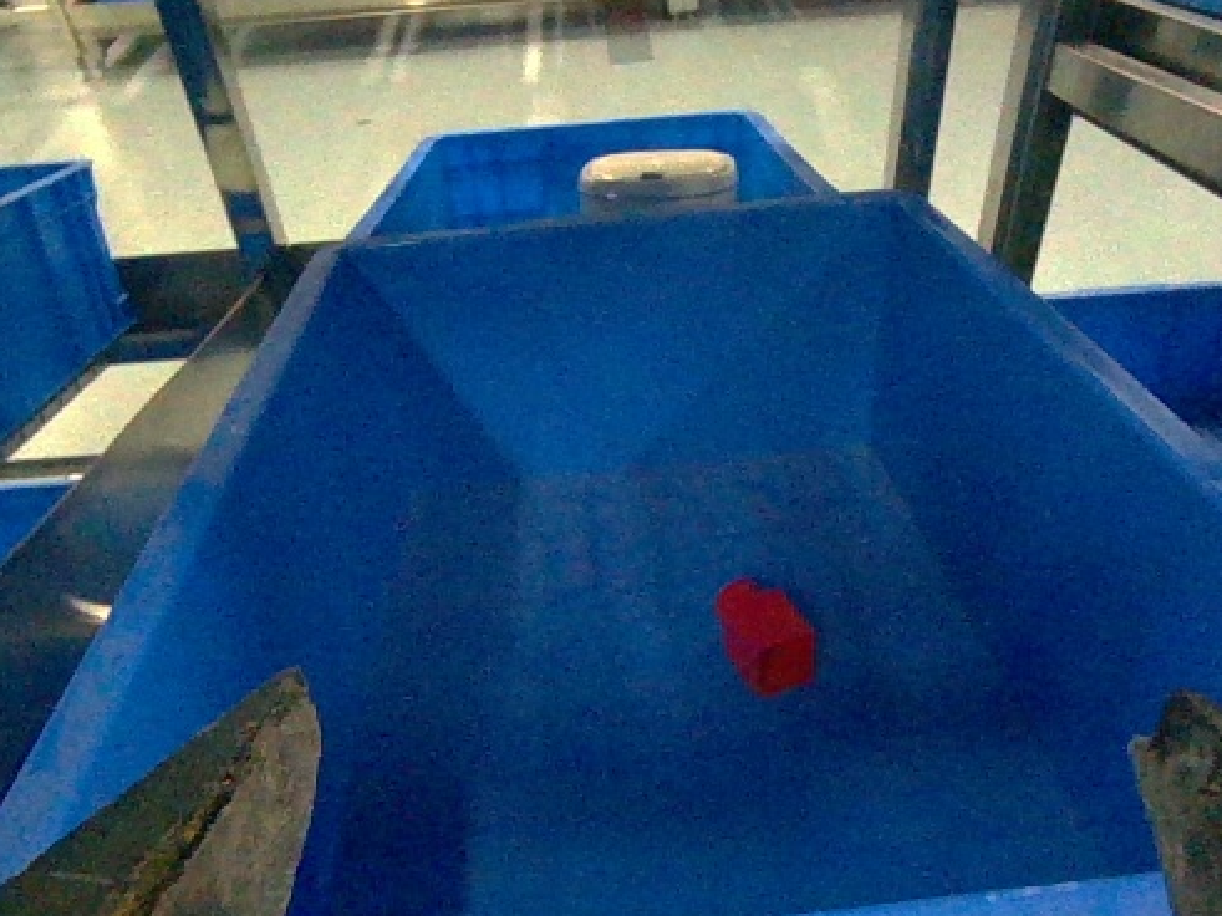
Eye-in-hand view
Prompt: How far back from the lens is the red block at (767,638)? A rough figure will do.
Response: 48 cm

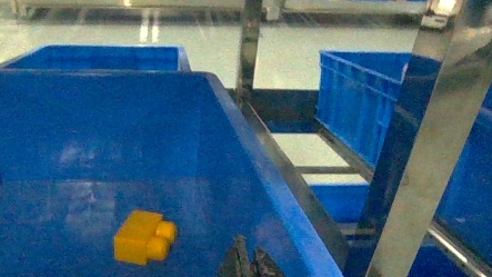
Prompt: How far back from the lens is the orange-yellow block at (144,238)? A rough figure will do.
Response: 50 cm

